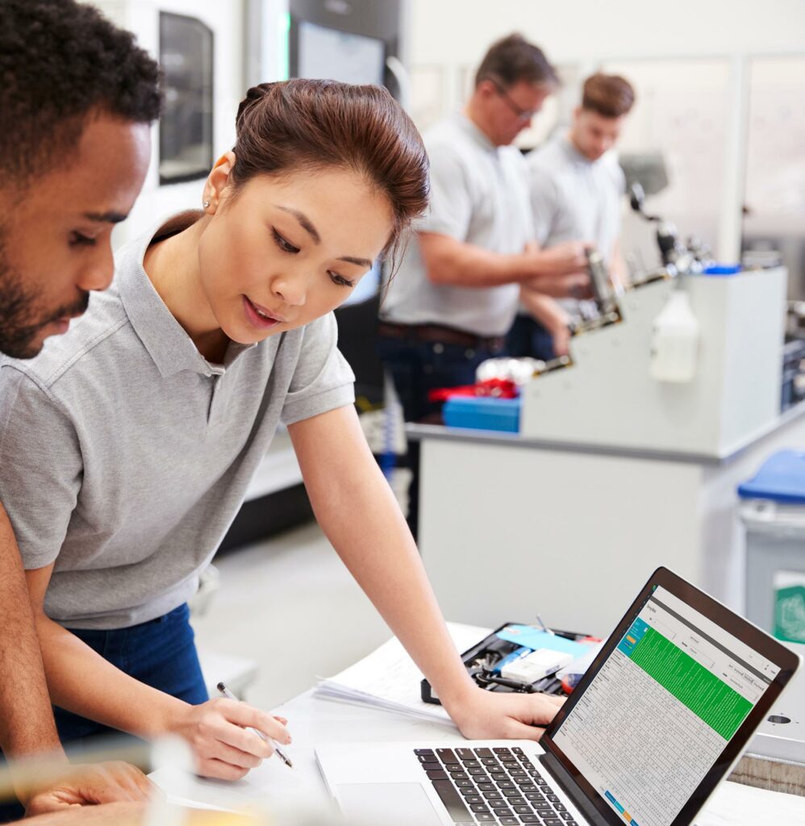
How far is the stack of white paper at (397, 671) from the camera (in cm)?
134.0
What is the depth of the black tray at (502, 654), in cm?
135.5
